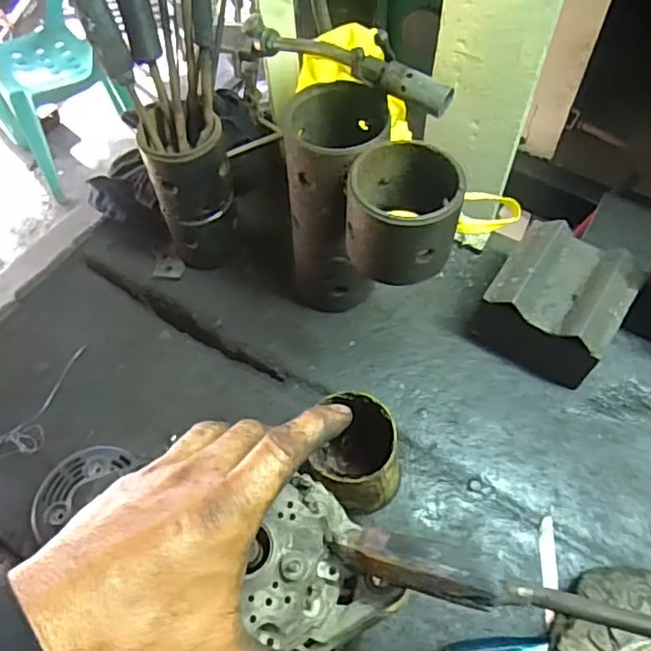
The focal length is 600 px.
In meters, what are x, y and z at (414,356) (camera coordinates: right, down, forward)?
(0.093, 0.033, 0.628)

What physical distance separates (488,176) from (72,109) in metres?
2.152

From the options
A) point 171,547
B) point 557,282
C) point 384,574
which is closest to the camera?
point 171,547

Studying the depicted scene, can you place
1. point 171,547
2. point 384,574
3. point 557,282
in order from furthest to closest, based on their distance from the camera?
point 557,282
point 384,574
point 171,547

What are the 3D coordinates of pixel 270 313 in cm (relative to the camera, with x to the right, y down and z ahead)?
(-6.1, -1.4, 66.4)

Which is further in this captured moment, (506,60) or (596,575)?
(506,60)

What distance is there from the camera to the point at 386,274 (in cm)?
48.8

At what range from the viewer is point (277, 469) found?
0.286 meters

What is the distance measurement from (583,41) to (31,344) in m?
0.873

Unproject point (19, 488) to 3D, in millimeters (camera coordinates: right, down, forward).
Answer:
(-297, 159, 582)

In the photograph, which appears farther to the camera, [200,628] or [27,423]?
[27,423]

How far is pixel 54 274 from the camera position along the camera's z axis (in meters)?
0.664

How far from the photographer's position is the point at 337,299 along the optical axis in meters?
0.640

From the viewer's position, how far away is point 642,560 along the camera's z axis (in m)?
0.518

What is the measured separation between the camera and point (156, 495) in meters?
0.277

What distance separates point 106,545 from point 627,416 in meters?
0.515

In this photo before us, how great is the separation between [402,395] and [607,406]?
0.668ft

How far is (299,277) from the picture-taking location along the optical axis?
25.46 inches

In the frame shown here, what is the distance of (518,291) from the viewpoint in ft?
1.844

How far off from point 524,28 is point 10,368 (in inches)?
25.72

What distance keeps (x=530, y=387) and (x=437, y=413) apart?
102 mm

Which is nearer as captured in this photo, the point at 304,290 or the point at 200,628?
the point at 200,628

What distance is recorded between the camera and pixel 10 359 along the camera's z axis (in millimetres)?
625
